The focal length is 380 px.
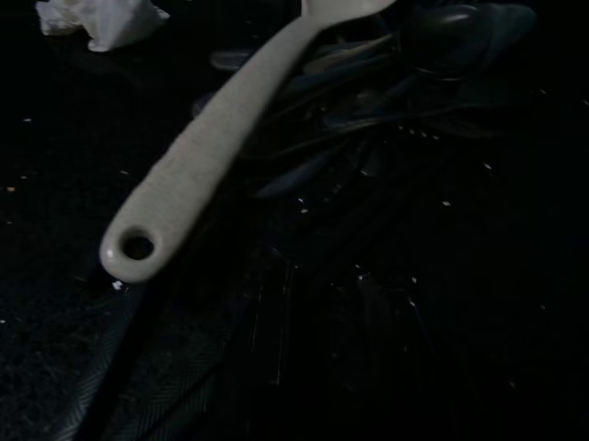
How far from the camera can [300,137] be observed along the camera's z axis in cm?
13.8

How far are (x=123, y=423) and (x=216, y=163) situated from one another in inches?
2.69

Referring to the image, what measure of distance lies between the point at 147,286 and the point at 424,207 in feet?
0.308

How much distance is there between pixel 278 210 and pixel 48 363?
7.6cm

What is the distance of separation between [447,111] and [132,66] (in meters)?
0.153

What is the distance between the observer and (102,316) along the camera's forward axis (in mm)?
101

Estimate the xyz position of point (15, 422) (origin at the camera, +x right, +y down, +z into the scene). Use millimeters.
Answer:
(-68, 49, 89)

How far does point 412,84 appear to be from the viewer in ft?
0.505

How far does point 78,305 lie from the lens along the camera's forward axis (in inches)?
4.05

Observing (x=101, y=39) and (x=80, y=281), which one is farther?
(x=101, y=39)

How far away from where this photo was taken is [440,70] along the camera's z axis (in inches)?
6.10

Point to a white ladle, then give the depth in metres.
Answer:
(212,138), 0.108 metres

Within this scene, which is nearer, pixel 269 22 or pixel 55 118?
pixel 55 118

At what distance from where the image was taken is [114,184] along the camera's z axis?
127 millimetres

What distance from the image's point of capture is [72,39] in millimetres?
199

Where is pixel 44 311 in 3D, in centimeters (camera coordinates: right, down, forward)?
(-6.9, 2.6, 10.1)

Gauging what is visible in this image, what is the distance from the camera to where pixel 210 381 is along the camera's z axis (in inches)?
3.68

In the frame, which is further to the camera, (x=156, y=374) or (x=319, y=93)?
(x=319, y=93)
